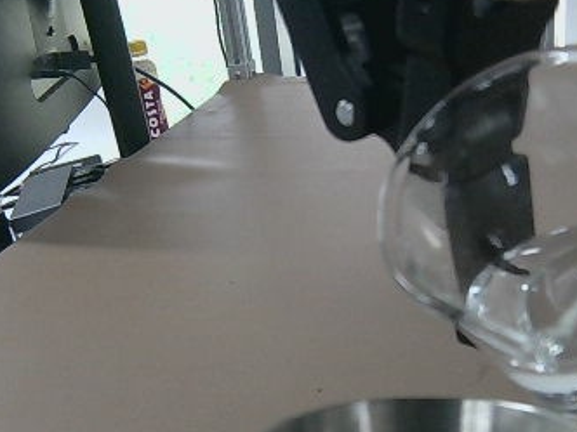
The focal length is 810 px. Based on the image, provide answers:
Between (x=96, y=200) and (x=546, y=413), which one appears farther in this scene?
(x=96, y=200)

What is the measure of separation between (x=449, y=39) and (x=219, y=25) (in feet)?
3.679

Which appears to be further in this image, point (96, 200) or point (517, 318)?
point (96, 200)

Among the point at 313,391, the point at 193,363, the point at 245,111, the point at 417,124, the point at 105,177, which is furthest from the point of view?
the point at 245,111

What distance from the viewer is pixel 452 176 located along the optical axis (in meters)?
0.134

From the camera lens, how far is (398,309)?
0.561 metres

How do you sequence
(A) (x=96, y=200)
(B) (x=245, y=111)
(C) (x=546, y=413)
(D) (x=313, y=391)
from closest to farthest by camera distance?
(C) (x=546, y=413)
(D) (x=313, y=391)
(A) (x=96, y=200)
(B) (x=245, y=111)

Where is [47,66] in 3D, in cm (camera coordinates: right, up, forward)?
(-27.1, 16.8, 95.9)

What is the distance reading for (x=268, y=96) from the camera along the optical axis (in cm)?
115.3

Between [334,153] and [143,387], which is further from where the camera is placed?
[334,153]

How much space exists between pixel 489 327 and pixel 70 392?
0.437 m

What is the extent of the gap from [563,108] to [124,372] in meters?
0.449

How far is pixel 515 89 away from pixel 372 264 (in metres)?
0.504

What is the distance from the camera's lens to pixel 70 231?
0.774 m

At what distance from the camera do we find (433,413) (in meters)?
0.124

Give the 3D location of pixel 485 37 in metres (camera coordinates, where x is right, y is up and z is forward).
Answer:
(0.033, 0.030, 0.135)

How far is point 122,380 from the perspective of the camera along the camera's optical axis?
20.60 inches

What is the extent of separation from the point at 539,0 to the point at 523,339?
5.7cm

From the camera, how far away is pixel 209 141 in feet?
3.232

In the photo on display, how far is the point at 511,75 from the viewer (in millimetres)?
131

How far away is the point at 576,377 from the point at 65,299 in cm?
56.5

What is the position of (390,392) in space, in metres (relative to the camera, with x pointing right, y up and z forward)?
(0.060, -0.105, 0.471)

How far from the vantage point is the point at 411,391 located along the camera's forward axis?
470 millimetres
